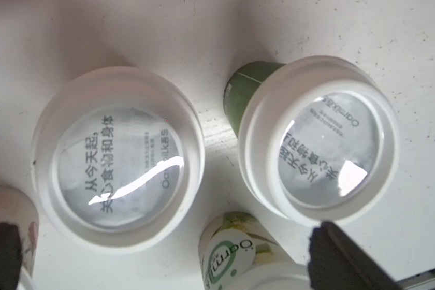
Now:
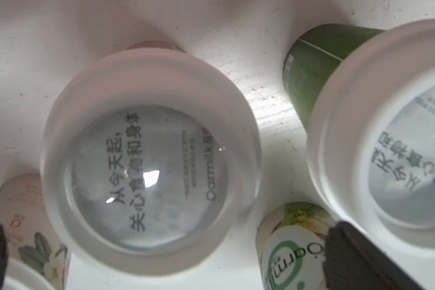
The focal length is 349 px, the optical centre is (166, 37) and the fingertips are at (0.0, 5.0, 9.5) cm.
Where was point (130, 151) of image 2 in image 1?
[104, 147]
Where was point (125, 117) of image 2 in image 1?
[102, 119]
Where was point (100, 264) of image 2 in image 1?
[76, 240]
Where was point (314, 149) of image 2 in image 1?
[242, 151]
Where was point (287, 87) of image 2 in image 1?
[226, 110]
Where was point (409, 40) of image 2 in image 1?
[305, 68]
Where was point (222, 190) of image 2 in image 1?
[174, 179]
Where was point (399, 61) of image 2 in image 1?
[298, 82]
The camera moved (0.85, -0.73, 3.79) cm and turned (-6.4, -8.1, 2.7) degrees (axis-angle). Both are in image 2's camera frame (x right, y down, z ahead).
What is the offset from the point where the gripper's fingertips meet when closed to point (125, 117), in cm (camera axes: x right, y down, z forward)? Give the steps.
Match in image 1: (102, 119)
Lens distortion: small
Without the rotation = (102, 119) rotated by (6.4, 8.1, -2.7) degrees = (156, 79)
Parallax in y = 79 - 117 = -38 px
Pixels from centre = 79 - 37 = 42 px
Depth = (focal length * move down - pixels from centre * move ahead) / parallax = (349 * (-0.73) - 42 * 3.79) / (-38) = (-254.77 - 159.18) / (-38) = -413.95 / (-38) = 10.9 cm
Right of the camera ≈ -1.3 cm
Down from the camera ≈ 2.3 cm
From the fingertips = (right, down, depth) - fingertips = (-1.3, 2.3, 10.9) - (0.0, 5.0, 9.5) = (-1.3, -2.7, 1.4) cm
Is that point where the fingertips would close? no
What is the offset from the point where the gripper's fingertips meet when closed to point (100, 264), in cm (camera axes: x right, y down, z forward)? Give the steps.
Match in image 1: (76, 240)
Lens distortion: small
Without the rotation = (76, 240) rotated by (6.4, 8.1, -2.7) degrees = (139, 189)
Parallax in y = 189 - 264 = -75 px
Pixels from centre = 189 - 37 = 152 px
Depth = (focal length * move down - pixels from centre * move ahead) / parallax = (349 * (-0.73) - 152 * 3.79) / (-75) = (-254.77 - 576.08) / (-75) = -830.85 / (-75) = 11.1 cm
Right of the camera ≈ -2.1 cm
Down from the camera ≈ 6.8 cm
From the fingertips = (right, down, depth) - fingertips = (-2.1, 6.8, 11.1) - (0.0, 5.0, 9.5) = (-2.1, 1.8, 1.6) cm
Is that point where the fingertips would close? no
